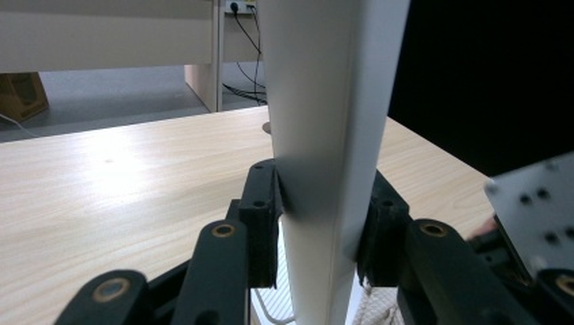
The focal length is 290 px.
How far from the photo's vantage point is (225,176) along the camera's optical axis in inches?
15.09

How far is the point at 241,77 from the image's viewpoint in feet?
7.749

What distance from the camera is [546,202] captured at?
133mm

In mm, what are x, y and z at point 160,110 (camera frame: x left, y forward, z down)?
(776, 1805, -325)

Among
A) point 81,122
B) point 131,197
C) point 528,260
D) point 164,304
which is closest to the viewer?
point 164,304

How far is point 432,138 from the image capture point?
119.4cm

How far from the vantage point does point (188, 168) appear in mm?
386

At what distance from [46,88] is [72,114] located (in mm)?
409

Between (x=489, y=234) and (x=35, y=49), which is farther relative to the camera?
(x=35, y=49)

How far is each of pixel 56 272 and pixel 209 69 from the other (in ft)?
5.393

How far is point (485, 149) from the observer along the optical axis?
103.6cm

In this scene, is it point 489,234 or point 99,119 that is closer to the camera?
point 489,234

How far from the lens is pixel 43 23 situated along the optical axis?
1198mm

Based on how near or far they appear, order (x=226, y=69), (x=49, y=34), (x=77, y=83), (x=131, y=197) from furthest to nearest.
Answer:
(x=226, y=69) > (x=77, y=83) > (x=49, y=34) > (x=131, y=197)

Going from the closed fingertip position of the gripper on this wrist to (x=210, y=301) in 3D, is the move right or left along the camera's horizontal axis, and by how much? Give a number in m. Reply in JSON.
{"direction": "left", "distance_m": 0.023}

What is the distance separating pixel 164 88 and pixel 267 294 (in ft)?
6.888

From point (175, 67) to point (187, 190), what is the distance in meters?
2.346

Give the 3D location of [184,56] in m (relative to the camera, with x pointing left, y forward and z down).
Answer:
(0.540, 1.556, -0.569)

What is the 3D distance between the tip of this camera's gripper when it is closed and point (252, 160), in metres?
0.314

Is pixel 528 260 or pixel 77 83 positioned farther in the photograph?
pixel 77 83

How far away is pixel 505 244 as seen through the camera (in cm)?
18.0

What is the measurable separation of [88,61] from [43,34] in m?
0.177

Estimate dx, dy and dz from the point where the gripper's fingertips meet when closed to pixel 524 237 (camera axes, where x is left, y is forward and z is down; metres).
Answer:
(-0.098, 0.017, 0.026)

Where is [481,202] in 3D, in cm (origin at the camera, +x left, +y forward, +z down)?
(-27.9, 41.6, 5.6)

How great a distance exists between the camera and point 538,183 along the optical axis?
0.139m

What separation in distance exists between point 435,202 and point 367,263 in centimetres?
37.0

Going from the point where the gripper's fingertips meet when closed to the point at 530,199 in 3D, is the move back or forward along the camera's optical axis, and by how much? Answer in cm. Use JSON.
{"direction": "forward", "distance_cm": 2.4}
